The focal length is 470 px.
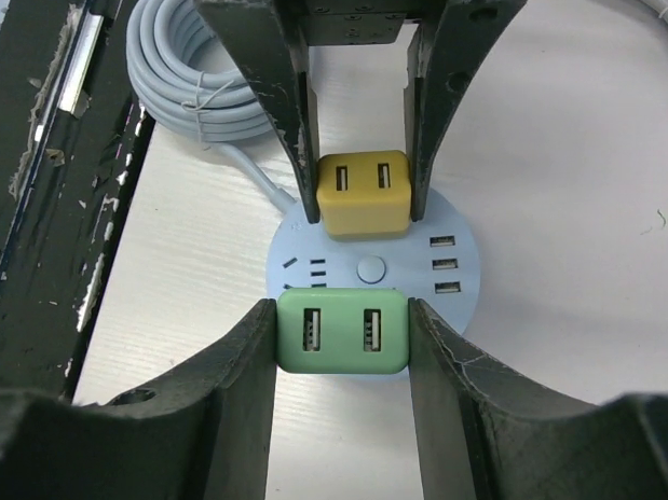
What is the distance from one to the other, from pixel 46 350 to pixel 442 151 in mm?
261

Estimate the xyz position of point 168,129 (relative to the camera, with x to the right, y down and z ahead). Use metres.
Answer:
(-0.103, -0.075, 0.296)

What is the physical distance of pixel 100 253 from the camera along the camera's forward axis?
284 mm

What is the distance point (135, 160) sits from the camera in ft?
0.97

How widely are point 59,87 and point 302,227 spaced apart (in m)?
0.20

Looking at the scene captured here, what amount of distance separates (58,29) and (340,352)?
0.31 m

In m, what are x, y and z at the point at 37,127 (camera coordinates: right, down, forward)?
(-0.187, -0.077, 0.299)

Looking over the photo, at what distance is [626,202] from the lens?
0.26 m

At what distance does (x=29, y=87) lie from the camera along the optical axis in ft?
1.01

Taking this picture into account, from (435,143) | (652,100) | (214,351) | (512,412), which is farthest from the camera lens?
(652,100)

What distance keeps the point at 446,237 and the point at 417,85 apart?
0.300ft

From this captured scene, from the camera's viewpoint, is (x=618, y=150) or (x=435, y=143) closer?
(x=435, y=143)

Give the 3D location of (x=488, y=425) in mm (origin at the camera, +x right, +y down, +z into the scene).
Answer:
(21, 24, 62)

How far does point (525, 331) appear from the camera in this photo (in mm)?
251

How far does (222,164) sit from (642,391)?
10.60 inches

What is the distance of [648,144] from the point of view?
0.860 ft

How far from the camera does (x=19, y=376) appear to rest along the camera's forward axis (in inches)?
10.87

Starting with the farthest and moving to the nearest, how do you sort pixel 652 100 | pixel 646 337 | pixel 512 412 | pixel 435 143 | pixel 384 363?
pixel 652 100, pixel 646 337, pixel 435 143, pixel 384 363, pixel 512 412

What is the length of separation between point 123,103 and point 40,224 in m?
0.09

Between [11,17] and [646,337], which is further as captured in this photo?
[11,17]

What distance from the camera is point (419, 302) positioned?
137 mm

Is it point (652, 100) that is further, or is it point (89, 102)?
point (89, 102)

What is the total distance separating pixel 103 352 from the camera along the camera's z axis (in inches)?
10.81
